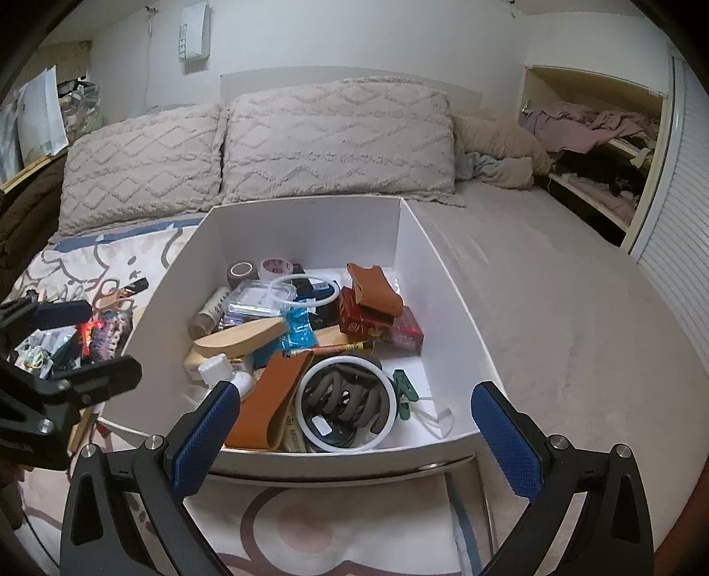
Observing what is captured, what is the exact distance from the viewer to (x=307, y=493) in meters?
0.184

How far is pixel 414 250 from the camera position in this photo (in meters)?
0.305

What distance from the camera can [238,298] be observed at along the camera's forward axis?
295mm

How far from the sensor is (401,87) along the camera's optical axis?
1.981 feet

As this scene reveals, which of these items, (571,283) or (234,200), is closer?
(571,283)

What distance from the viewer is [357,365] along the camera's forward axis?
0.719 ft

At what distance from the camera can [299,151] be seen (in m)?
0.615

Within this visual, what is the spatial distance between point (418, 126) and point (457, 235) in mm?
365

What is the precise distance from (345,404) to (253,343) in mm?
102

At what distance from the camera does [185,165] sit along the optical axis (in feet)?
1.866

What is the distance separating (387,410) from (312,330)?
0.399 ft

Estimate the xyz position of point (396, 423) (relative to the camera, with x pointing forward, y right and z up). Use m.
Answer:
(0.239, 0.037, -0.110)

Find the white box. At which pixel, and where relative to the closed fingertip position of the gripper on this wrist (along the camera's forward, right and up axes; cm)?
[448,283], offset (8.8, 7.4, 5.5)

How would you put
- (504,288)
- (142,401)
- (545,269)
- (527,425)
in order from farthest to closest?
(545,269)
(504,288)
(142,401)
(527,425)

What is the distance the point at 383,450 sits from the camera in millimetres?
118

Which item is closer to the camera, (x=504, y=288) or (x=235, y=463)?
(x=235, y=463)

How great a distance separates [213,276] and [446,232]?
0.453m

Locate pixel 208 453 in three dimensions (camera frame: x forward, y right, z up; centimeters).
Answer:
(7.1, -4.9, -4.9)
